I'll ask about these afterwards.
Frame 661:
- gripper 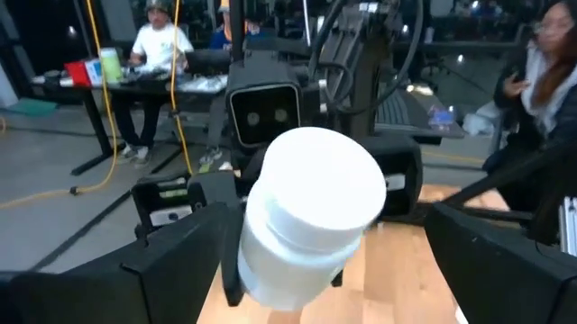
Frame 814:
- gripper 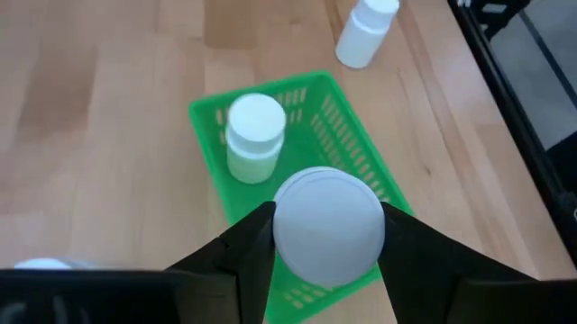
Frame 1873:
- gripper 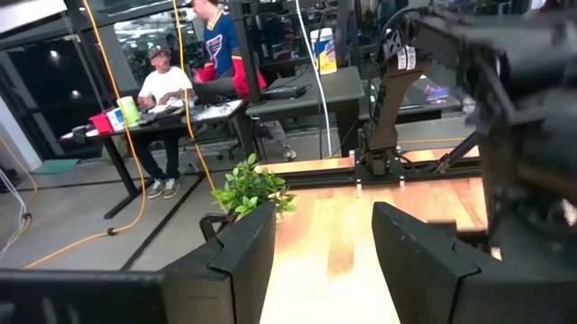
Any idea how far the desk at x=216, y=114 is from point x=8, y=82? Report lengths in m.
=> 3.584
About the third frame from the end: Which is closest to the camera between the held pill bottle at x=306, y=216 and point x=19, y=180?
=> held pill bottle at x=306, y=216
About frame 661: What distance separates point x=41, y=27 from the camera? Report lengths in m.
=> 3.391
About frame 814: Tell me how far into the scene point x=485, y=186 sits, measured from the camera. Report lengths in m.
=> 0.291
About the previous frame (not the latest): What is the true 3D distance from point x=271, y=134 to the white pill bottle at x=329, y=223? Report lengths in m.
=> 0.099
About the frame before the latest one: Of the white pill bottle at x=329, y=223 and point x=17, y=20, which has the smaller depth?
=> white pill bottle at x=329, y=223
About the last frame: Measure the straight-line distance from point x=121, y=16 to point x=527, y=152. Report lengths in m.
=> 4.165
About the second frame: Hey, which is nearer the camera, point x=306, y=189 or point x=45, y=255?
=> point x=306, y=189
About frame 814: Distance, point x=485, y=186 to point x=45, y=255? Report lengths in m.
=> 0.376
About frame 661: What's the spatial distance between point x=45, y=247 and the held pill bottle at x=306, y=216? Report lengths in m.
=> 2.275
